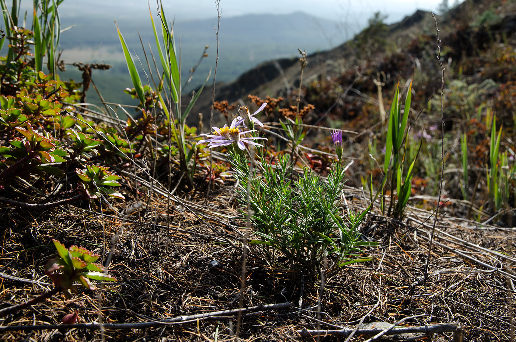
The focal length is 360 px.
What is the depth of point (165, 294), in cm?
25.8
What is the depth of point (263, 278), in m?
0.282
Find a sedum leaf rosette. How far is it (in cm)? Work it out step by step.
Position in the image: (75, 268)
Endpoints: (47, 262), (116, 279)
Apparent span = √((116 − 47)² + (279 − 262)²) = 71 px
Actual span ≈ 4.2 cm
Depth = focal length × actual span / apparent span = 360 × 4.2 / 71 = 21.3 cm
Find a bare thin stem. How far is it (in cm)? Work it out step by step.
Position in the image: (442, 153)
Endpoints: (425, 287), (433, 15)
Apparent span = √((433 − 425)² + (287 − 15)²) = 272 px
Actual span ≈ 20.4 cm
Depth = focal length × actual span / apparent span = 360 × 20.4 / 272 = 27.0 cm
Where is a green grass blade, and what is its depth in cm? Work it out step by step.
Position in the image: (171, 57)
Endpoints: (162, 5), (177, 101)
Apparent span = √((177 − 162)² + (101 − 5)²) = 97 px
Actual span ≈ 9.8 cm
Depth = focal length × actual span / apparent span = 360 × 9.8 / 97 = 36.4 cm
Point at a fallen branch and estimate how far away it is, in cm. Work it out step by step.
Position in the image: (379, 330)
Endpoints: (299, 332), (461, 327)
Apparent span = √((461 − 299)² + (332 − 327)²) = 162 px
Actual span ≈ 10.9 cm
Depth = focal length × actual span / apparent span = 360 × 10.9 / 162 = 24.2 cm
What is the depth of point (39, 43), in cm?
43.0
